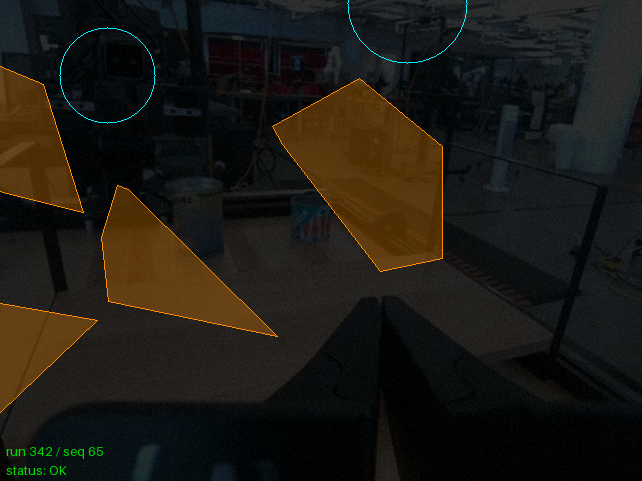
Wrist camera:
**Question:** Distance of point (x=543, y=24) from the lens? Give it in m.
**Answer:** approximately 4.0 metres

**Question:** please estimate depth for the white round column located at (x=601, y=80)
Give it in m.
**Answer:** approximately 3.8 metres

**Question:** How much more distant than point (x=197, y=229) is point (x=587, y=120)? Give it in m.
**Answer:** approximately 3.4 metres

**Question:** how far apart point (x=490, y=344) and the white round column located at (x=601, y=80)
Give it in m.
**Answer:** approximately 4.5 metres

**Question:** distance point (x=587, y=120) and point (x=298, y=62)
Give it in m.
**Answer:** approximately 2.7 metres

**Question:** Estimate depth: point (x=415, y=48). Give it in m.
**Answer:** approximately 4.1 metres

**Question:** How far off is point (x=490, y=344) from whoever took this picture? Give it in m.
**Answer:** approximately 0.4 metres

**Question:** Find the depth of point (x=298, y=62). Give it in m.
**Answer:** approximately 4.0 metres

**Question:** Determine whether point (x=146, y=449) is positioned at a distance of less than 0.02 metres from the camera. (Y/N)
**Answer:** N

